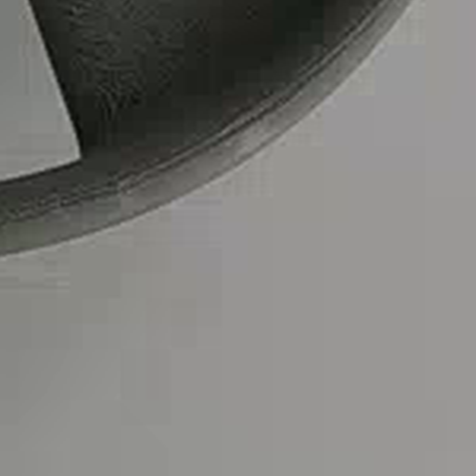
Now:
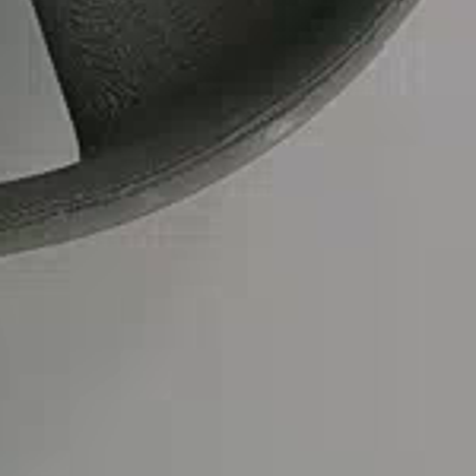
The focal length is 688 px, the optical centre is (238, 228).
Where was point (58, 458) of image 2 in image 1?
[22, 422]
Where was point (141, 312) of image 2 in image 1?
[99, 303]
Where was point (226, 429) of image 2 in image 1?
[168, 407]
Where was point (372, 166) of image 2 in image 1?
[316, 184]
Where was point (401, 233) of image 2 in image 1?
[336, 245]
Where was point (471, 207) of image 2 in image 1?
[402, 225]
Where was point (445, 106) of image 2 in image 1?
[388, 131]
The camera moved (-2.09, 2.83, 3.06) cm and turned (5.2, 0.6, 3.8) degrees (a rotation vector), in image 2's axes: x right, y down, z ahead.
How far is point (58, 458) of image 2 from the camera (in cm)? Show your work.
Match in image 1: (22, 422)
Lens distortion: small
Corrected for the turn = (22, 422) rotated by (-5.2, -0.6, -3.8) degrees = (23, 507)
Shift in y = 507 - 458 = 49 px
Pixels from centre = 507 - 228 = 279 px
Depth = (focal length * move down - pixels from centre * move ahead) / shift = (688 * 2.83 - 279 * 3.06) / 49 = (1947.04 - 853.74) / 49 = 1093.3 / 49 = 22.3 cm
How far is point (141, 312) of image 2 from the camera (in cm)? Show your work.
Match in image 1: (99, 303)
Lens distortion: small
Corrected for the turn = (99, 303) rotated by (-5.2, -0.6, -3.8) degrees = (97, 377)
Shift in y = 377 - 312 = 65 px
Pixels from centre = 377 - 228 = 149 px
Depth = (focal length * move down - pixels from centre * move ahead) / shift = (688 * 2.83 - 149 * 3.06) / 65 = (1947.04 - 455.94) / 65 = 1491.1 / 65 = 22.9 cm
